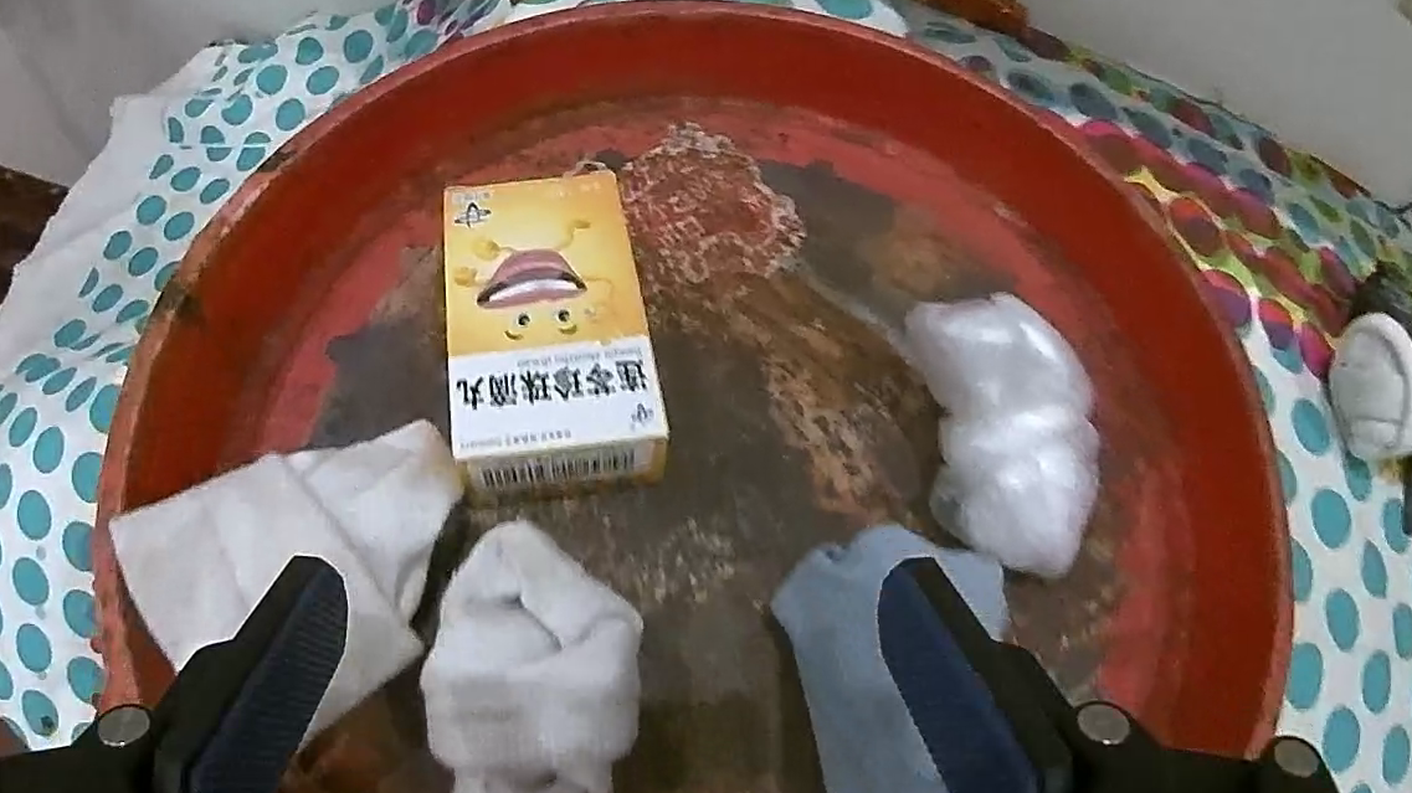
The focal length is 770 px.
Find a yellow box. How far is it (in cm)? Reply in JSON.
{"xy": [556, 398], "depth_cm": 18.0}
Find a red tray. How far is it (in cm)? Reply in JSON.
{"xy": [812, 175], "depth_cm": 25.8}
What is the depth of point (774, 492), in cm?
20.0
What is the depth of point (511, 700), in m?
0.141
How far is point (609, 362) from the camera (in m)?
0.185
